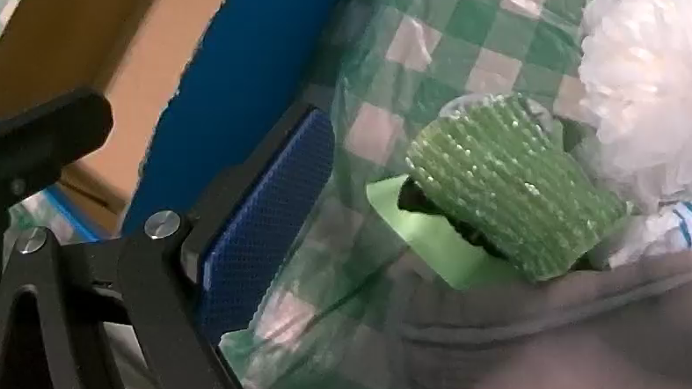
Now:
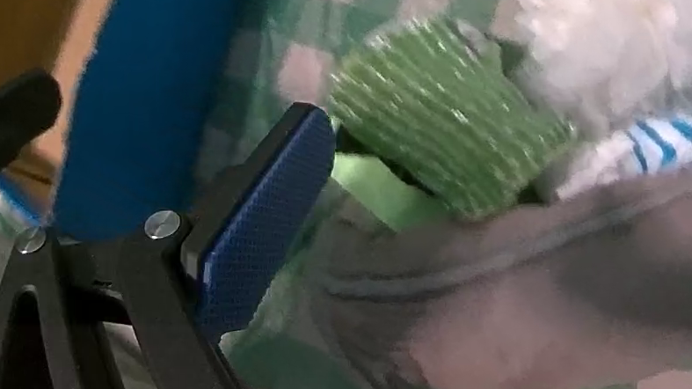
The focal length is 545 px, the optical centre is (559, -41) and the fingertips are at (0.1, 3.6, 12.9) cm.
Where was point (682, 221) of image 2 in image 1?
out of view
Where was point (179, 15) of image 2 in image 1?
[257, 65]
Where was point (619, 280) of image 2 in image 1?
[660, 341]
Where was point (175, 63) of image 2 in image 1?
[248, 109]
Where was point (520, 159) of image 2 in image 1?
[583, 230]
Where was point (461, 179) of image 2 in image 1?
[532, 245]
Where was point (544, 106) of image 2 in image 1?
[604, 184]
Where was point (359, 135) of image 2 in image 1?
[434, 197]
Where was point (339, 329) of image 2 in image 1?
[411, 372]
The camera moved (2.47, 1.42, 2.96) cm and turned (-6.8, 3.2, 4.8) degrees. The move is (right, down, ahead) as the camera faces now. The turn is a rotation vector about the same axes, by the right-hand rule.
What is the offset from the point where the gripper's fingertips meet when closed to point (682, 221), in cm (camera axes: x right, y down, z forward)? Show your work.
In image 1: out of view, so can't triangulate
Depth ≈ 21.3 cm
Right of the camera ≈ 5.4 cm
Down from the camera ≈ 11.4 cm
From the fingertips = (right, down, depth) − fingertips = (5.4, 11.4, 21.3) − (0.1, 3.6, 12.9) = (5.3, 7.8, 8.4) cm
Between the fingers? no
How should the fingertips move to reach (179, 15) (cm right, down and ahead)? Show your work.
In image 1: (257, 65)
Lens distortion: too large to triangulate
Depth ≈ 26.7 cm
Right of the camera ≈ -22.8 cm
Down from the camera ≈ 3.4 cm
From the fingertips = (right, down, depth) − fingertips = (-22.8, 3.4, 26.7) − (0.1, 3.6, 12.9) = (-22.9, -0.2, 13.8) cm
Between the fingers? no
